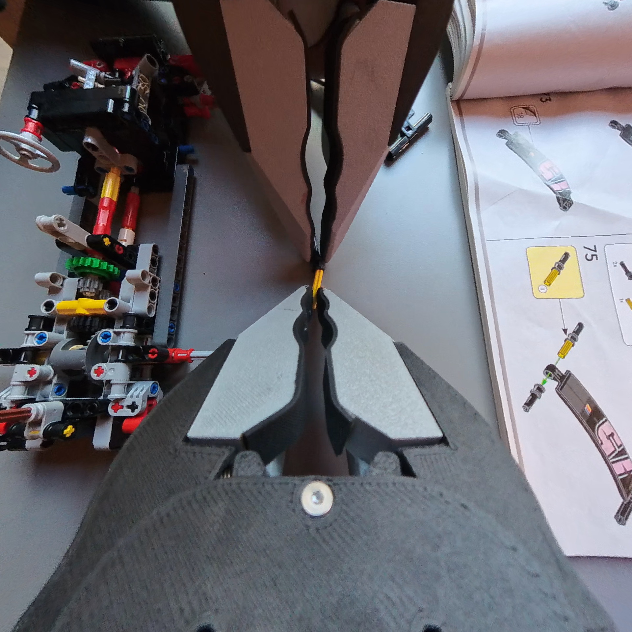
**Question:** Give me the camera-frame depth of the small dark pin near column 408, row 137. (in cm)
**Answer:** It's about 17.0 cm away.

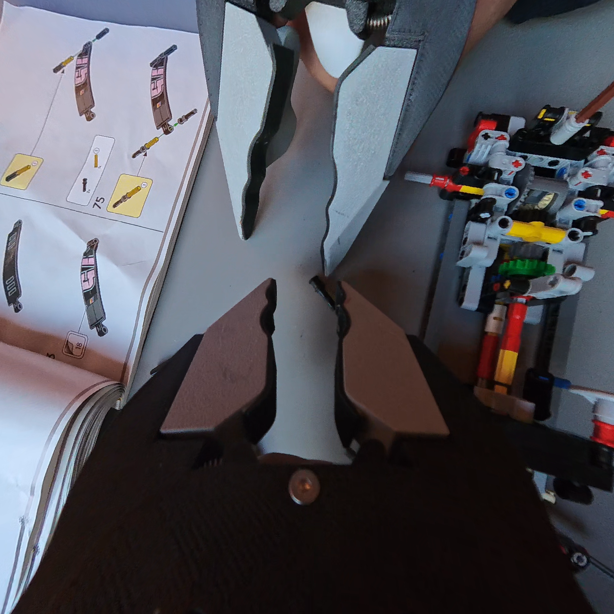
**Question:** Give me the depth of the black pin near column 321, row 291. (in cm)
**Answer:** It's about 16.1 cm away.

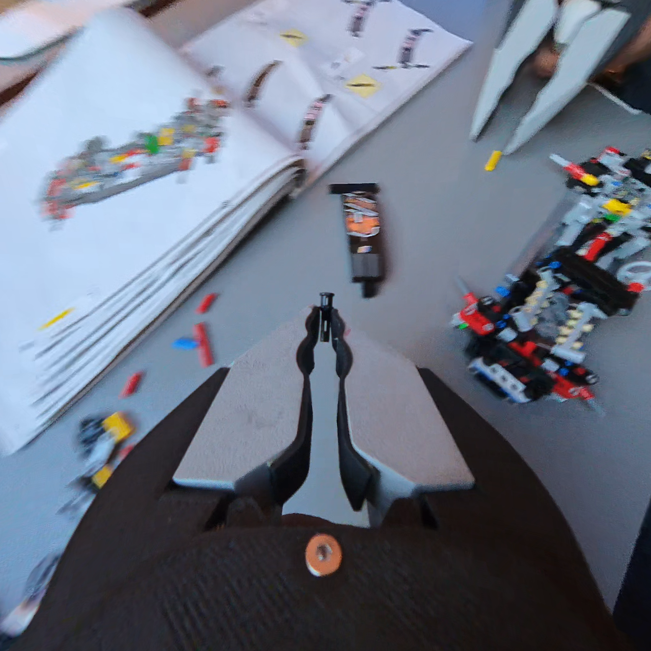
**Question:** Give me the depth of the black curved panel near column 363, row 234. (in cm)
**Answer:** It's about 23.8 cm away.

